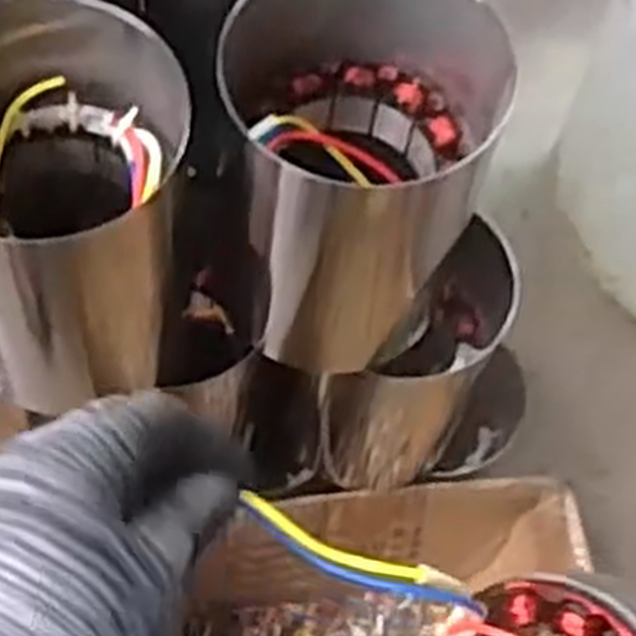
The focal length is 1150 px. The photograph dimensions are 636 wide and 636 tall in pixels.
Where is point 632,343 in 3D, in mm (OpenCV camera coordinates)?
(257, 24, 985)

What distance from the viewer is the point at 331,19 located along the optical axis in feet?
1.810

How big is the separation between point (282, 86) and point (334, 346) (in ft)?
0.463

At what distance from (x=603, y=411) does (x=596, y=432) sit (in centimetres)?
1.9

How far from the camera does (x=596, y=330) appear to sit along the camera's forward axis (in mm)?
989

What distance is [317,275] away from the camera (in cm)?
58.3

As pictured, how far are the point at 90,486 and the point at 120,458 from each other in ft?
0.048

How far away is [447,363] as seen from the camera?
684 mm

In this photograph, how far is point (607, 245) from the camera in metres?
0.989

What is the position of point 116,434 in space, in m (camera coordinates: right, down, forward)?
(-0.067, 0.039, 0.378)

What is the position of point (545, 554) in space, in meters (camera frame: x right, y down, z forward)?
(0.151, 0.158, 0.766)

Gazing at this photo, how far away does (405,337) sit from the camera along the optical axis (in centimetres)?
61.0

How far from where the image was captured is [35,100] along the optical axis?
0.531 metres

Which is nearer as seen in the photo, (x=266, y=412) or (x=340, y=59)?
(x=340, y=59)

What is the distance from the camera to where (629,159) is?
0.905 metres

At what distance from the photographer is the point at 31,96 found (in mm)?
528

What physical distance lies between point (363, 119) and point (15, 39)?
17.1 cm

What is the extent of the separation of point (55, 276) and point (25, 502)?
0.182 meters

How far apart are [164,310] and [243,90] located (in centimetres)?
11.0
